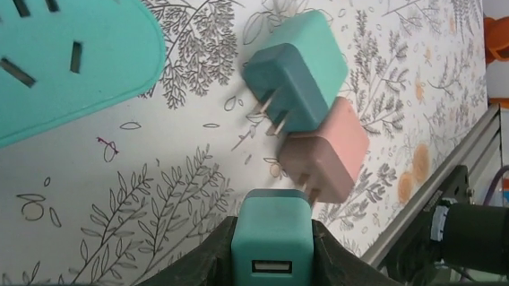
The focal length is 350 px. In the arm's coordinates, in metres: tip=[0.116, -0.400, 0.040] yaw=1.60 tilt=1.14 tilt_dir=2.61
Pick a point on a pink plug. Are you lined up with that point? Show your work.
Pink plug: pixel (326, 153)
Spot straight below the gripper: (231, 220)
Offset right in the picture ≈ 0.036 m
Offset up in the picture ≈ 0.033 m
Picture right, in the arm's axes = (cos(yaw), sin(yaw)) = (cos(1.60), sin(1.60)) = (-0.029, 1.000)
Picture up, in the arm's axes = (-sin(yaw), cos(yaw)) = (-1.000, -0.029)
Move = offset right × picture right + offset up × picture up = 0.036 × (-0.029, 1.000) + 0.033 × (-1.000, -0.029) = (-0.034, 0.035) m
Goal = tip + move = (0.116, -0.400) + (-0.034, 0.035) = (0.082, -0.365) m
Distance to move = √((-0.034)² + 0.035²) = 0.049 m
Lined up (within 0.02 m)? 0.049 ≥ 0.02, so no
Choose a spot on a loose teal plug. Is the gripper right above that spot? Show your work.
Loose teal plug: pixel (297, 68)
Spot straight below the gripper: (231, 220)
Offset right in the picture ≈ 0.010 m
Offset up in the picture ≈ 0.069 m
Picture right, in the arm's axes = (cos(yaw), sin(yaw)) = (cos(1.60), sin(1.60)) = (-0.029, 1.000)
Picture up, in the arm's axes = (-sin(yaw), cos(yaw)) = (-1.000, -0.029)
Move = offset right × picture right + offset up × picture up = 0.010 × (-0.029, 1.000) + 0.069 × (-1.000, -0.029) = (-0.069, 0.008) m
Goal = tip + move = (0.116, -0.400) + (-0.069, 0.008) = (0.047, -0.392) m
Distance to move = √((-0.069)² + 0.008²) = 0.069 m
Lined up (within 0.02 m)? 0.069 ≥ 0.02, so no
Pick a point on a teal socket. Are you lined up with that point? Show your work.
Teal socket: pixel (50, 46)
Spot straight below the gripper: (231, 220)
Offset right in the picture ≈ -0.087 m
Offset up in the picture ≈ 0.051 m
Picture right, in the arm's axes = (cos(yaw), sin(yaw)) = (cos(1.60), sin(1.60)) = (-0.029, 1.000)
Picture up, in the arm's axes = (-sin(yaw), cos(yaw)) = (-1.000, -0.029)
Move = offset right × picture right + offset up × picture up = -0.087 × (-0.029, 1.000) + 0.051 × (-1.000, -0.029) = (-0.048, -0.088) m
Goal = tip + move = (0.116, -0.400) + (-0.048, -0.088) = (0.068, -0.488) m
Distance to move = √((-0.048)² + (-0.088)²) = 0.100 m
Lined up (within 0.02 m)? 0.100 ≥ 0.02, so no
